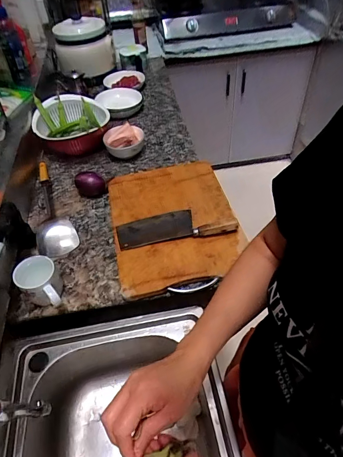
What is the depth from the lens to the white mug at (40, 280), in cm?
64.6
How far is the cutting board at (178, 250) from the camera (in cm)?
79.4
